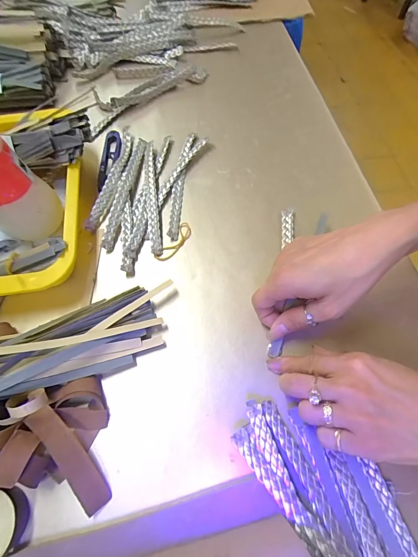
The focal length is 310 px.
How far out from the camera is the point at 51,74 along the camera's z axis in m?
0.49

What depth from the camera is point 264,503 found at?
0.23m

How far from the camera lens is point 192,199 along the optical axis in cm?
37.6

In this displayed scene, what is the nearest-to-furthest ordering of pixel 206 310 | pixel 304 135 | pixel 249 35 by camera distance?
pixel 206 310
pixel 304 135
pixel 249 35

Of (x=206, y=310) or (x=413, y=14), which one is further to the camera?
(x=413, y=14)

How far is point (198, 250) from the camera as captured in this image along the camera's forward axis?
343 millimetres

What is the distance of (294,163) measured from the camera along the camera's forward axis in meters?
0.40

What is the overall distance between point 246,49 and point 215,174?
0.28 meters

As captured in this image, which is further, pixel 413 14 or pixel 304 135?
pixel 413 14

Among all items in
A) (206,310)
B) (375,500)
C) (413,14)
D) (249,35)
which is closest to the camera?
(375,500)

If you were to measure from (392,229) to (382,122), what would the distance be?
67.90 inches

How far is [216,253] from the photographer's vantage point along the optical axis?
0.34 m

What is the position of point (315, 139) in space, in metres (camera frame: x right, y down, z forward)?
(0.143, -0.186, 0.413)

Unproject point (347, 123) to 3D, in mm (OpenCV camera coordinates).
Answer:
(747, -835, 1666)

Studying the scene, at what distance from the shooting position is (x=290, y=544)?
189mm

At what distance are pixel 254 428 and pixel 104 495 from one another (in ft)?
0.41

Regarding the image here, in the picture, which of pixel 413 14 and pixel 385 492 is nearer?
pixel 385 492

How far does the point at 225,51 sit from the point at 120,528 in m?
0.64

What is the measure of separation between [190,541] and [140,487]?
52 mm

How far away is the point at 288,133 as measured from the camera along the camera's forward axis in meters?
0.43

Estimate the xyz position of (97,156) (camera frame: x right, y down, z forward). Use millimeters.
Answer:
(-151, -166, 420)

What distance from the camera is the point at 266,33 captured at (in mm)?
540

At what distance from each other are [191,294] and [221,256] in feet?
0.18
